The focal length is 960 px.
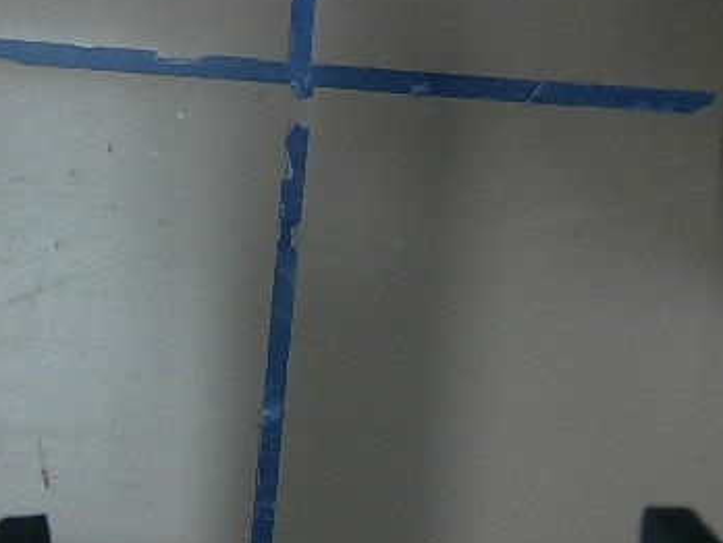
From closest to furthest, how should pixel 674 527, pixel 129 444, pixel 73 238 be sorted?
pixel 674 527, pixel 73 238, pixel 129 444

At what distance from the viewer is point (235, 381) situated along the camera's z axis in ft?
1.45

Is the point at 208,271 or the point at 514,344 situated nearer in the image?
the point at 208,271

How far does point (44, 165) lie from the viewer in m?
0.41

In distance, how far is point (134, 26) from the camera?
15.55 inches

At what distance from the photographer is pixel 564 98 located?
428 millimetres

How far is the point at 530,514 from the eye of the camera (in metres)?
0.48

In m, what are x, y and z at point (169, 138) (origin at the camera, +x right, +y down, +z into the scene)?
(-0.083, -0.057, 0.409)

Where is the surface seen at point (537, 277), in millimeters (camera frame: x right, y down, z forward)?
(79, 2, 449)

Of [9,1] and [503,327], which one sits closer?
[9,1]

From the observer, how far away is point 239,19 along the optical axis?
15.77 inches

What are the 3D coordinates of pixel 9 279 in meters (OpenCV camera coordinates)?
(-0.155, 0.004, 0.415)

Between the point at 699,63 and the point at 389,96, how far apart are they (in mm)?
137

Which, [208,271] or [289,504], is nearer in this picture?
[208,271]

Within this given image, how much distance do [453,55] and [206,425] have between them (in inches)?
7.89

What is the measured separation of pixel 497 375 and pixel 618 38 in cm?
16.0

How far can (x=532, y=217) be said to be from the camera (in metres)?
0.44

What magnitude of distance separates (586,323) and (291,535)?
0.17 metres

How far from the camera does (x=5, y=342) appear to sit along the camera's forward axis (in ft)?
1.39

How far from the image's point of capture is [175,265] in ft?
1.39

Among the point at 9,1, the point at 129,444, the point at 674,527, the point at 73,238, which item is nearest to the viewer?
the point at 674,527

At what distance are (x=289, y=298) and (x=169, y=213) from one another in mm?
67

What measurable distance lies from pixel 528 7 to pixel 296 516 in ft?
0.84
